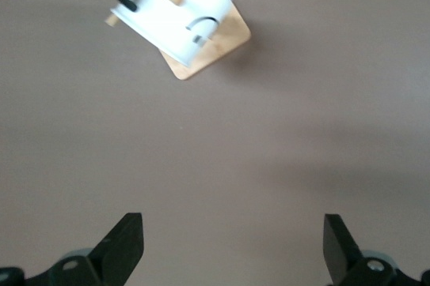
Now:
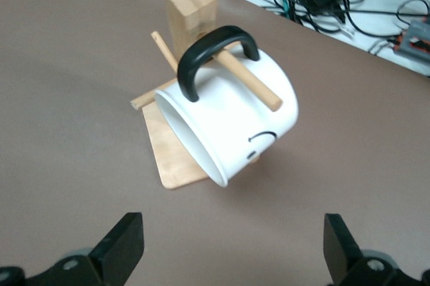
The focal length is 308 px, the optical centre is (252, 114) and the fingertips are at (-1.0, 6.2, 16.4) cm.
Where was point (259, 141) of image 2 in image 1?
[200, 26]
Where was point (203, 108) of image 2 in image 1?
[144, 14]
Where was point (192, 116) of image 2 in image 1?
[138, 24]
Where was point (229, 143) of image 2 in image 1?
[173, 36]
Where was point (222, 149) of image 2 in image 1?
[171, 43]
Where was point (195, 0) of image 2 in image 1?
out of view
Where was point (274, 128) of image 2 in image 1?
[209, 13]
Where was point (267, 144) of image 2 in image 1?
[210, 27]
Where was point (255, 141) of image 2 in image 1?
[196, 28]
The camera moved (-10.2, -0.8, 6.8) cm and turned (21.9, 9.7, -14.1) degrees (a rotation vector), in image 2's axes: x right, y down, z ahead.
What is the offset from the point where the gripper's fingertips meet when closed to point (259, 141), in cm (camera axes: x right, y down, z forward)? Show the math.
In image 1: (200, 26)
Lens distortion: small
Without the rotation = (200, 26) rotated by (-21.9, -9.7, 14.1) degrees = (156, 128)
Shift in x = 156 − 259 = -103 px
Pixels from centre = 156 − 252 = -96 px
Depth = (focal length × move right − pixels from centre × move ahead) ÷ shift = (308 × (-10.2) − (-96) × 6.8) ÷ (-103) = (-3141.6 − (-652.8)) ÷ (-103) = -2488.8 ÷ (-103) = 24.2 cm
Right of the camera = (x − centre x) × depth ÷ focal length = (259 − 252) × 24.2 ÷ 308 = 0.6 cm
Down from the camera = (y − centre y) × depth ÷ focal length = (141 − 114) × 24.2 ÷ 308 = 2.1 cm
Offset = (right, down, depth) − fingertips = (0.6, 2.1, 24.2) − (-1.0, 6.2, 16.4) = (1.6, -4.1, 7.8) cm
Between the fingers? no
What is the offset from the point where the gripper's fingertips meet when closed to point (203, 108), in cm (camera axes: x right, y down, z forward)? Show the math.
In image 1: (144, 14)
Lens distortion: small
Without the rotation = (144, 14) rotated by (-21.9, -9.7, 14.1) degrees = (105, 102)
Shift in x = 105 − 203 = -98 px
Pixels from centre = 105 − 252 = -147 px
Depth = (focal length × move right − pixels from centre × move ahead) ÷ shift = (308 × (-10.2) − (-147) × 6.8) ÷ (-98) = (-3141.6 − (-999.6)) ÷ (-98) = -2142 ÷ (-98) = 21.9 cm
Right of the camera = (x − centre x) × depth ÷ focal length = (203 − 252) × 21.9 ÷ 308 = -3.5 cm
Down from the camera = (y − centre y) × depth ÷ focal length = (108 − 114) × 21.9 ÷ 308 = -0.4 cm
Offset = (right, down, depth) − fingertips = (-3.5, -0.4, 21.9) − (-1.0, 6.2, 16.4) = (-2.5, -6.6, 5.5) cm
Between the fingers? no
